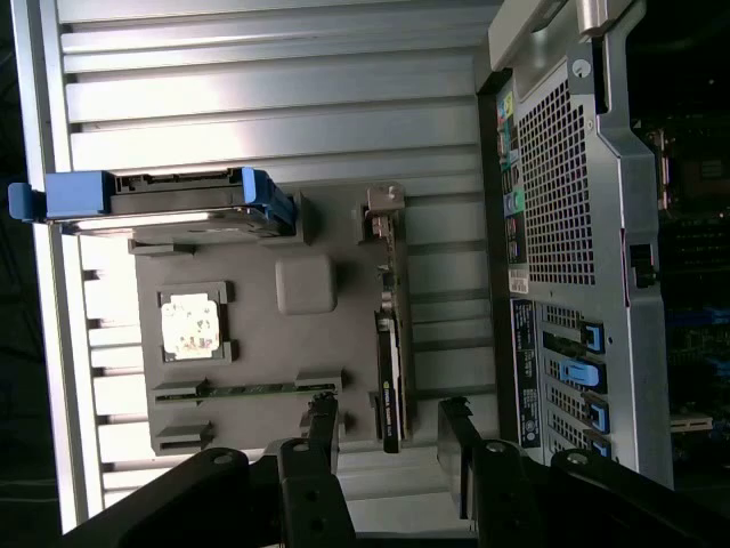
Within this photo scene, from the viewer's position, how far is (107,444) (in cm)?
36.8

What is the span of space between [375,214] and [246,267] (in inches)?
5.57

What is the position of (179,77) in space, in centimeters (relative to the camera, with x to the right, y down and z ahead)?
(-14.9, -16.4, 36.0)

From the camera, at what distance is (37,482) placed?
4.008 ft

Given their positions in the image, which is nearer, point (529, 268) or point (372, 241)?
point (529, 268)

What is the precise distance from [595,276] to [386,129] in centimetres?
20.8

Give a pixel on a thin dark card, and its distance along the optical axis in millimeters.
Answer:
[384,344], 287 millimeters

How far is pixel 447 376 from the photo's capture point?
36.9cm

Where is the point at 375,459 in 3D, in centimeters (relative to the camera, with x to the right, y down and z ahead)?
(1.0, 14.9, 37.0)

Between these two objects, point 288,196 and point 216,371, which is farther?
point 216,371

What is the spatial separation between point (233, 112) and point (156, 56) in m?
0.076

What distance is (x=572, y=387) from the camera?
300mm

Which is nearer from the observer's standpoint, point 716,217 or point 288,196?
point 288,196

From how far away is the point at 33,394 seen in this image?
121.1 centimetres

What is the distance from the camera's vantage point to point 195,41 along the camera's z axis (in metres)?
0.360

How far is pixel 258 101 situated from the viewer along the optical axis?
1.186 feet

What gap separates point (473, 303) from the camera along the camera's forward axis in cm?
36.8

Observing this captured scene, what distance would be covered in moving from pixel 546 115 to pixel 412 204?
0.418 ft
